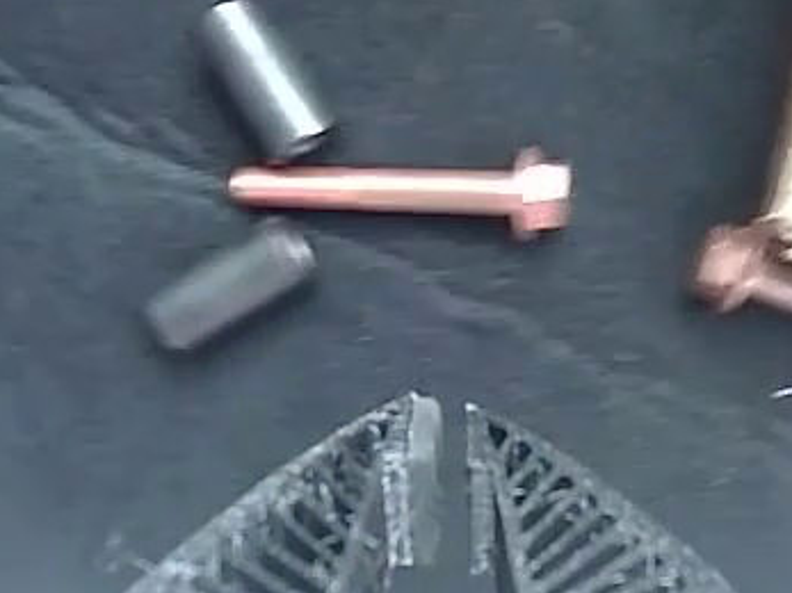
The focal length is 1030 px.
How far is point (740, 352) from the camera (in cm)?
24.4
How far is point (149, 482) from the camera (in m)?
0.256
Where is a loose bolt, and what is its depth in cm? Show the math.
Position in the image: (400, 188)
Opposite edges: (271, 208), (569, 191)
Size in pixels = sqrt((569 - 271)**2 + (208 - 191)**2) = 298 px
True size ~ 7.1 cm
Distance from the camera = focal length * true size / size in pixels = 1030 * 7.1 / 298 = 24.5 cm
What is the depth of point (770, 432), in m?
0.245
